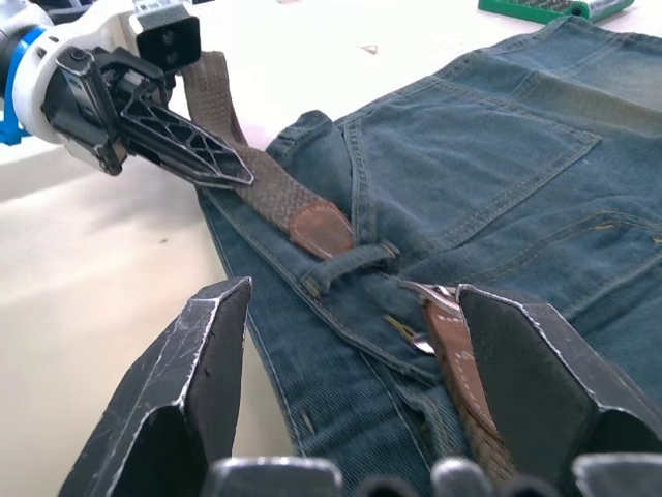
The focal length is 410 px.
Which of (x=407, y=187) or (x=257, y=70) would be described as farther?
(x=257, y=70)

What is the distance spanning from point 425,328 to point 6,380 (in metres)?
0.18

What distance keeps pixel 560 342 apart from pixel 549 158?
23.1 cm

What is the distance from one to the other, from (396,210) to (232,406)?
16.5cm

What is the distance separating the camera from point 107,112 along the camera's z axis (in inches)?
7.78

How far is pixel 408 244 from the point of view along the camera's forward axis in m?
0.21

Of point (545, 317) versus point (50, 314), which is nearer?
point (545, 317)

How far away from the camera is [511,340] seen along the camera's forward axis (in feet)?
0.26

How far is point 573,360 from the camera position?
0.212ft

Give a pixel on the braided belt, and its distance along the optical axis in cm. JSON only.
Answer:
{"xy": [263, 187], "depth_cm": 22.6}

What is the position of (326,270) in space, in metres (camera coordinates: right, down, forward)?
(-0.004, 0.011, 0.185)

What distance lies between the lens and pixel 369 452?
13.5cm

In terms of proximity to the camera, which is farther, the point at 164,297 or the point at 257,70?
the point at 257,70

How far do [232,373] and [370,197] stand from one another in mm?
165

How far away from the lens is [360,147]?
0.28 meters

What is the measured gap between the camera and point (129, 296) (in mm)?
206

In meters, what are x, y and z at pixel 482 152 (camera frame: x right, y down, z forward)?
(0.101, -0.064, 0.274)

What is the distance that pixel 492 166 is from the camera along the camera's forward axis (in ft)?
0.86
